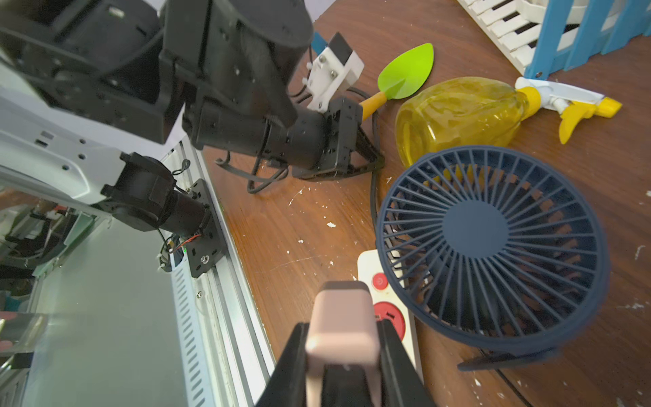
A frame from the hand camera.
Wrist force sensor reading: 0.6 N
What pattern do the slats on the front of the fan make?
Spokes radiating from the center
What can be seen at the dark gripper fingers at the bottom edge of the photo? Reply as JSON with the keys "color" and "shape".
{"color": "pale pink", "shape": "block"}
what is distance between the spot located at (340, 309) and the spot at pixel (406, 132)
Roughly 0.198 metres.
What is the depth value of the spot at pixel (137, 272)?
Roughly 0.445 metres.
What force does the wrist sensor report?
0.6 N
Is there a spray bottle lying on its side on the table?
Yes, a spray bottle is lying on its side on the table.
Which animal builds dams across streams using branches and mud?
The beaver
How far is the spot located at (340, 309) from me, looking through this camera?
Roughly 0.084 metres.
